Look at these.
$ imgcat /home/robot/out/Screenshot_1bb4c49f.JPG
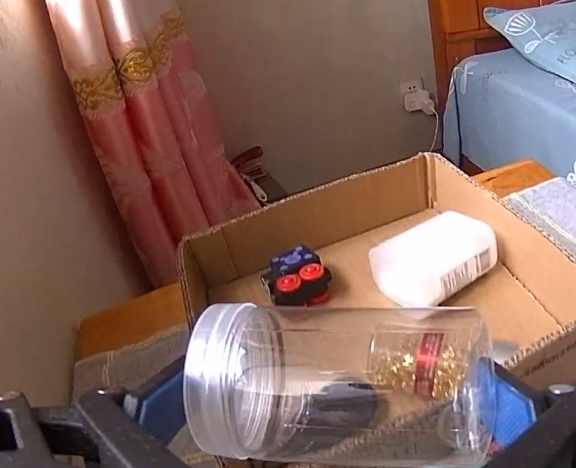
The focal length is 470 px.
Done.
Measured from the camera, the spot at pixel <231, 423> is 12.6 cm away.
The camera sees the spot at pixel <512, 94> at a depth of 100.8 cm.
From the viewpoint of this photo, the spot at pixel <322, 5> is 126.5 cm away.
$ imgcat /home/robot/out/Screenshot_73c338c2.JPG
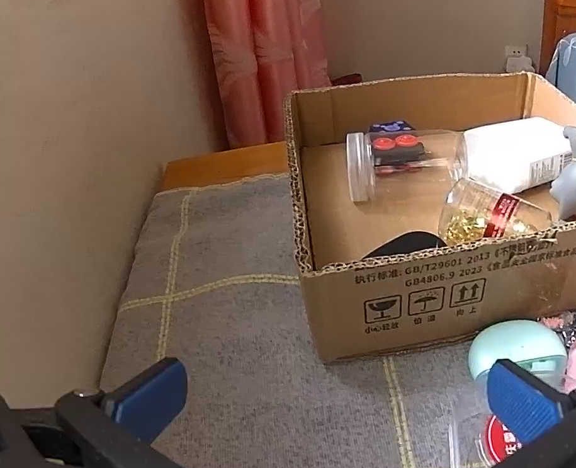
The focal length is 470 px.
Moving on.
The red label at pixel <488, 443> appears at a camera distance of 18.1 cm.
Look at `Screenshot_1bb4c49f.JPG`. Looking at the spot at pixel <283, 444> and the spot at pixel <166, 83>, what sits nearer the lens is the spot at pixel <283, 444>.
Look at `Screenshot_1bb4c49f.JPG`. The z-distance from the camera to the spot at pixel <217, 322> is 14.2 cm.
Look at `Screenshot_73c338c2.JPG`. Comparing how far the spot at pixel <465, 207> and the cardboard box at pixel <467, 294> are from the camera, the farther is the spot at pixel <465, 207>.
